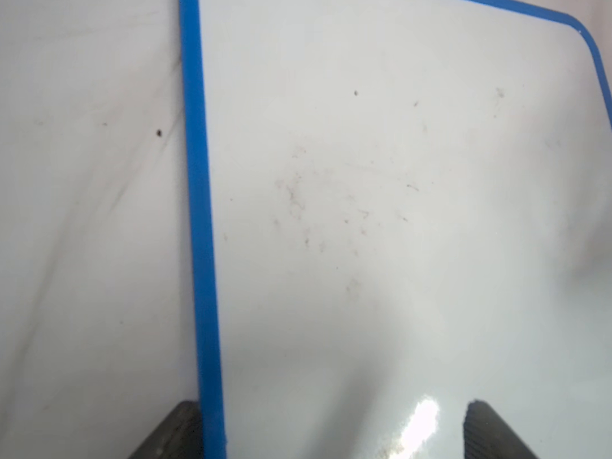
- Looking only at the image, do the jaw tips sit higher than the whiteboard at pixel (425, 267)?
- No.
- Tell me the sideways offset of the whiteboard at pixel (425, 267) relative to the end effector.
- Right 3 centimeters.
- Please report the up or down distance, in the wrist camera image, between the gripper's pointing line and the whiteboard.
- Up 1 centimeter.
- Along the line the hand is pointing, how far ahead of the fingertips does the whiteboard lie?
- 5 centimeters.
